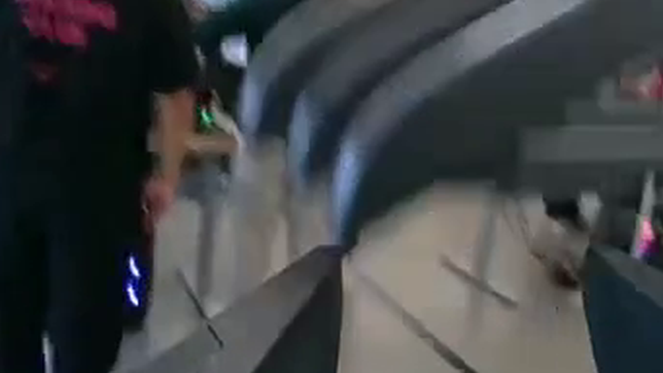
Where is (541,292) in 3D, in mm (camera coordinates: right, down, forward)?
(1140, 576, 3323)

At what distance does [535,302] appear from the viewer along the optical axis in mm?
3201

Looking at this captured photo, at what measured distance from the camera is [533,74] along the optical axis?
122 millimetres

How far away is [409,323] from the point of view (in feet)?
9.363

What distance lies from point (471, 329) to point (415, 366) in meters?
0.483

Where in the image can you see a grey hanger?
(597,24)

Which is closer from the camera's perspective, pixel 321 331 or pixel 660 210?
pixel 321 331

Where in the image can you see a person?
[72,101]

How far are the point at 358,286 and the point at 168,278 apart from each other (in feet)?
3.050

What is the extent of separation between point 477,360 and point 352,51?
2.628 meters

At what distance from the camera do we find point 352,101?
11.7cm

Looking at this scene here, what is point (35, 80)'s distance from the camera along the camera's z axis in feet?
4.401

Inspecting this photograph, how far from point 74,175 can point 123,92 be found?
8.12 inches

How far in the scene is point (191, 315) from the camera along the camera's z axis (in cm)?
283.2

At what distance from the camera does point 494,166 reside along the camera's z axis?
4.89 inches

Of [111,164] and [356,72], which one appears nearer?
[356,72]

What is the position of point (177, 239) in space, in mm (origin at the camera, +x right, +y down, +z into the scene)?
(-754, 264, 3267)

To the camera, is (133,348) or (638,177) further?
(133,348)

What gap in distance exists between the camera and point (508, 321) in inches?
115.95
